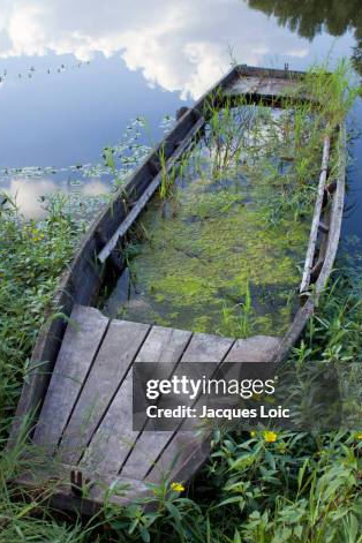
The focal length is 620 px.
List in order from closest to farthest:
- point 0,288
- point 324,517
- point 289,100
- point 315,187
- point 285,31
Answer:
point 324,517 < point 0,288 < point 315,187 < point 289,100 < point 285,31

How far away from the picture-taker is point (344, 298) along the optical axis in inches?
138

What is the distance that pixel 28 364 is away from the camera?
8.48ft

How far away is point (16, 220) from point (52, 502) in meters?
2.54

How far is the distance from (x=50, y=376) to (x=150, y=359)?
431 millimetres

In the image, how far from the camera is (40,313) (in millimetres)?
2959

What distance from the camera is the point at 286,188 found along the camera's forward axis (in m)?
4.47

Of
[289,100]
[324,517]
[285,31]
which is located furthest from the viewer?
[285,31]

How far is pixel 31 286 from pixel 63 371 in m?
0.81

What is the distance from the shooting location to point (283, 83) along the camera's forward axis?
19.1ft

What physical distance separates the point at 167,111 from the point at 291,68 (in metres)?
1.59

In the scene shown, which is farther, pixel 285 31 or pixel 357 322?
pixel 285 31

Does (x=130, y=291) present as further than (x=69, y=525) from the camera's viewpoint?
Yes

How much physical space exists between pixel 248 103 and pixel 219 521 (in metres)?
4.30

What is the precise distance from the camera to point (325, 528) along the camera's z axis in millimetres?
1883

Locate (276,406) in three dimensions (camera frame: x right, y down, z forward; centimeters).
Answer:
(38, 53, 244)

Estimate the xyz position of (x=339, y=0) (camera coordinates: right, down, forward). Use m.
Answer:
(1.98, -3.38, 7.74)

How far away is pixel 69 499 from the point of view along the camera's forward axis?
208 cm

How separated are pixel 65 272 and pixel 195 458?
1.22 metres

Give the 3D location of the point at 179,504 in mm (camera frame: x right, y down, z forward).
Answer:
(-6, 819, 2162)

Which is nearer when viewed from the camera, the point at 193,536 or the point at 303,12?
the point at 193,536

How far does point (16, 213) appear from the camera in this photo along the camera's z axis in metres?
4.32

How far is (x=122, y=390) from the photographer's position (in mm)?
2557
